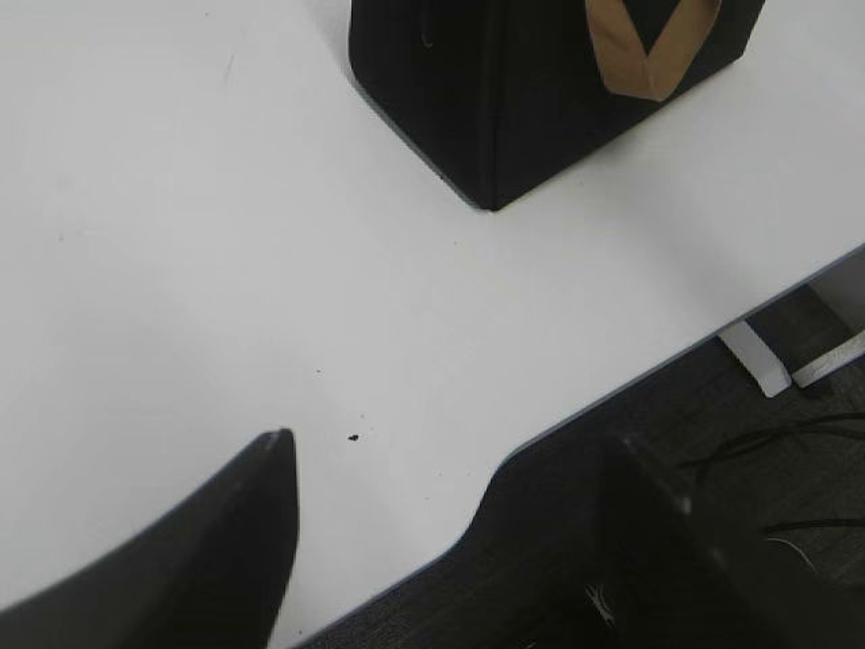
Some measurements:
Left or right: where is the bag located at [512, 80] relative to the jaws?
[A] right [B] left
A
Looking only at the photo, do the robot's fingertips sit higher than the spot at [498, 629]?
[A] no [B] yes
B
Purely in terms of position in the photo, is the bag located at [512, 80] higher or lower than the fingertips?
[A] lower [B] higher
B
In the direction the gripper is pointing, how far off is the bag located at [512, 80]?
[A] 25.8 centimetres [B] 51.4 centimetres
A
